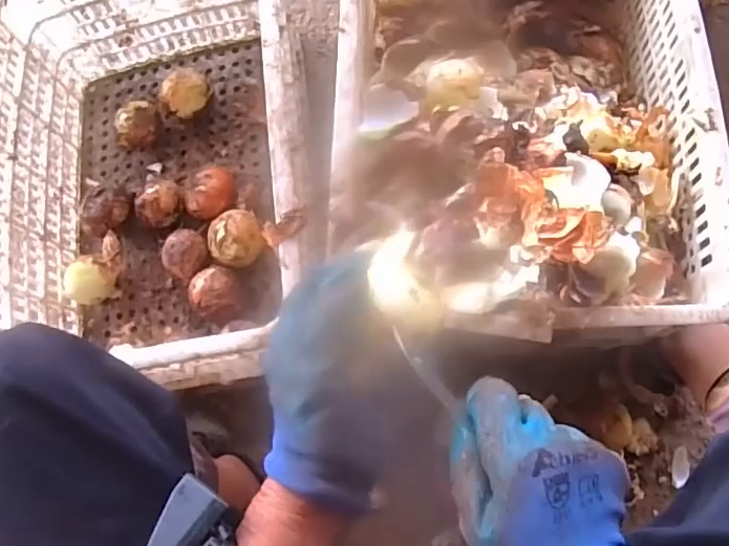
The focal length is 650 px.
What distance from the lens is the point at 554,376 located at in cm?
71.8

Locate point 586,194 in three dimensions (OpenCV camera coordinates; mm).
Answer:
(179, -70, 509)

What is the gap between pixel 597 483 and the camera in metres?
0.30

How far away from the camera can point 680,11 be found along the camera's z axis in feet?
1.80

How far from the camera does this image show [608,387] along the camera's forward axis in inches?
27.54

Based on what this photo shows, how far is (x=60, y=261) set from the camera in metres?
0.74

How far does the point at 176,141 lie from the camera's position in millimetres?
831

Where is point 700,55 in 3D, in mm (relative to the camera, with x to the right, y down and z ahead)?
(302, -220, 523)

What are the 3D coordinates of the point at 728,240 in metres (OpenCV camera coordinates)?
(0.299, -0.040, 0.479)

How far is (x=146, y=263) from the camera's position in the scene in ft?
2.59

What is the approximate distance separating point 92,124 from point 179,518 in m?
0.70

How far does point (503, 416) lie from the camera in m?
0.32

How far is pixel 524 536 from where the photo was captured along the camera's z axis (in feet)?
0.97
